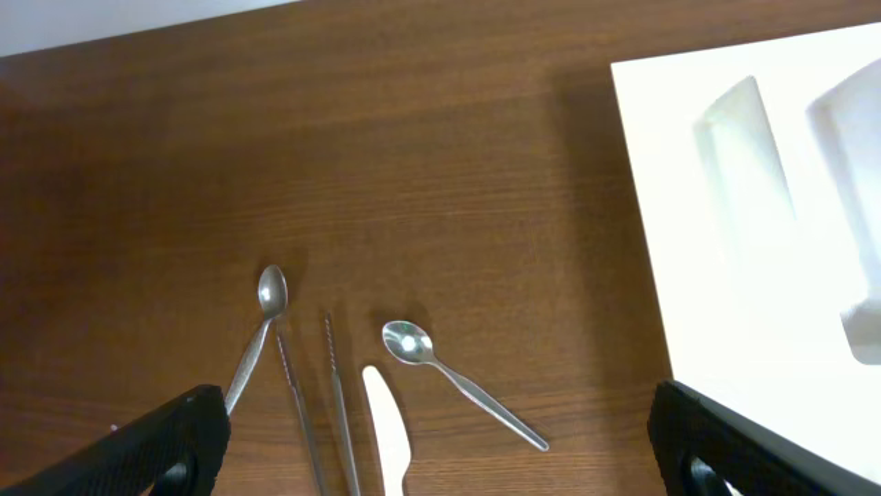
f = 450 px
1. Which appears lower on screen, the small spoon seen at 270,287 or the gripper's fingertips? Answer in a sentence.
The gripper's fingertips are lower in the picture.
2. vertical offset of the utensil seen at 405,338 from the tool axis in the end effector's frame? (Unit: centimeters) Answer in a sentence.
The up/down move of the end effector in its own frame that lines it up with the utensil seen at 405,338 is 13 cm down.
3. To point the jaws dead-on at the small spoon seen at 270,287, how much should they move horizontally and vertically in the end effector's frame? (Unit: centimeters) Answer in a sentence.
The in-plane displacement from the gripper axis to the small spoon seen at 270,287 amounts to 14 cm left and 11 cm down.
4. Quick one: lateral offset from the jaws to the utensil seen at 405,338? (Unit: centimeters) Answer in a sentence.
The off-center distance of the utensil seen at 405,338 from the gripper centerline is 3 cm left.
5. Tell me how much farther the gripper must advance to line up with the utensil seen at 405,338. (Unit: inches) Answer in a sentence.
Along the gripper's pointing direction, the utensil seen at 405,338 lies ahead of the fingertips by 8 in.
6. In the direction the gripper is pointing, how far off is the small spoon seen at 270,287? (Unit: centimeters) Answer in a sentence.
Moving straight along its axis, the tool tip reaches the level of the small spoon seen at 270,287 after 23 cm.
